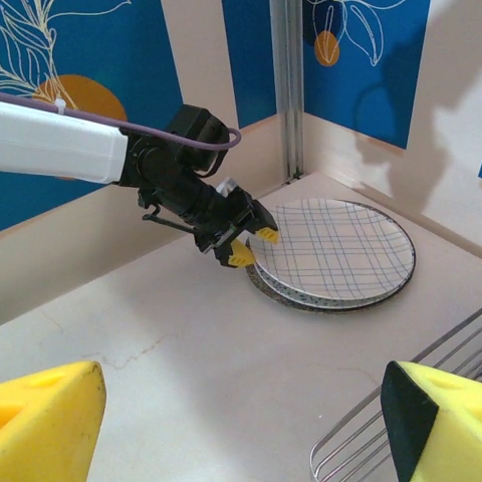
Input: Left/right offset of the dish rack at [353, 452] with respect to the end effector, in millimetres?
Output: Right by 121 millimetres.
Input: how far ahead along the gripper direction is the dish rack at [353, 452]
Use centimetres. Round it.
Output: 21 centimetres.
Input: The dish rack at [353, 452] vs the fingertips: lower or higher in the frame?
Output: Lower.
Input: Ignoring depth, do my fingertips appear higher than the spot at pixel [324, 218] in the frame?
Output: No.
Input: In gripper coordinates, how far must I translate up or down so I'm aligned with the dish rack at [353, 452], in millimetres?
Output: Down by 324 millimetres.
